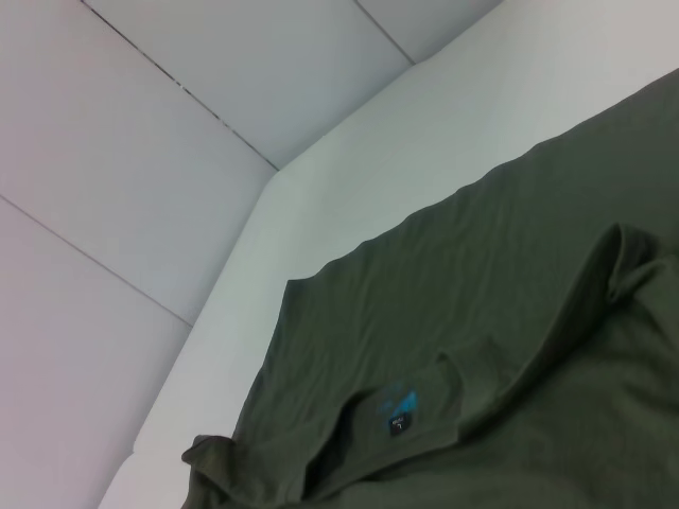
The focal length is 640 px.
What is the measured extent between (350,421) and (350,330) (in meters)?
0.113

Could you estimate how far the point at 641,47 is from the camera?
535 mm

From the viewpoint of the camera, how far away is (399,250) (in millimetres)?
631

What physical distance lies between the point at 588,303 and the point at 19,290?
76.6cm

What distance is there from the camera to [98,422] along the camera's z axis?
0.889m

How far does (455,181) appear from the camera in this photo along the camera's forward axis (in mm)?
635

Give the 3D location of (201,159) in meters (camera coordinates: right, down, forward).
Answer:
(-0.253, -0.170, 1.122)

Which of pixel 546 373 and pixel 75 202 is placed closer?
pixel 546 373

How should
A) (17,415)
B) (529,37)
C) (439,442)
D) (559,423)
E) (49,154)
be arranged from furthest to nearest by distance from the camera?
(49,154) → (17,415) → (529,37) → (439,442) → (559,423)

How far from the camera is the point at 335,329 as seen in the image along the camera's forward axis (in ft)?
2.066

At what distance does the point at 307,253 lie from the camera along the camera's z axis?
2.694 feet

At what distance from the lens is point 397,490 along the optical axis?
16.62 inches

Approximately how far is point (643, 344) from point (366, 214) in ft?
1.441

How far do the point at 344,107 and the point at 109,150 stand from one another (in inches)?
14.99

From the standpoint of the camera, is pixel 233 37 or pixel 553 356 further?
pixel 233 37

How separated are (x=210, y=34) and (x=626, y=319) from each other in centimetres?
86.1

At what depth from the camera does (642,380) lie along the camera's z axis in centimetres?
33.5

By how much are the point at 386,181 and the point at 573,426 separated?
464 millimetres

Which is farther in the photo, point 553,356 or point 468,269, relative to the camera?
point 468,269

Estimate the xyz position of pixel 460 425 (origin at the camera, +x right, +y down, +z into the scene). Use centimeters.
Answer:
(7.4, 10.8, 41.3)

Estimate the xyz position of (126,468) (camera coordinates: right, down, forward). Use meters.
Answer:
(-0.283, 0.274, 0.839)

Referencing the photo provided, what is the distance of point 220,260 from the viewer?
1089 millimetres

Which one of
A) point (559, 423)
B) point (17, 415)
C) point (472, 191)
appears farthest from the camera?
point (17, 415)
